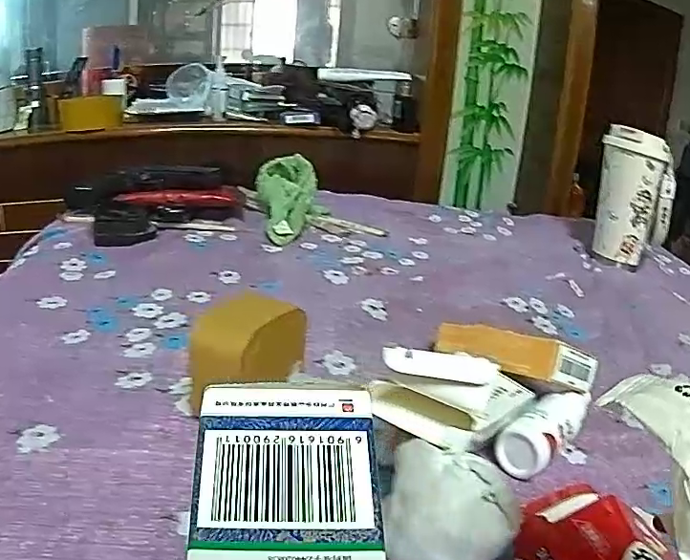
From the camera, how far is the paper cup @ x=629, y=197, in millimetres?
roughly 701 millimetres
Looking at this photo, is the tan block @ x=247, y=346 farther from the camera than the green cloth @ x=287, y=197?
no
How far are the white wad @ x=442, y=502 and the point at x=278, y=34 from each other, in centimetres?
roughly 100 centimetres
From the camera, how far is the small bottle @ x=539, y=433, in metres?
roughly 0.28 metres
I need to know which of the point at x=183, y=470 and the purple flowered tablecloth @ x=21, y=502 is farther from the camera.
the point at x=183, y=470
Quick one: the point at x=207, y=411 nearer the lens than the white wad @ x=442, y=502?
yes
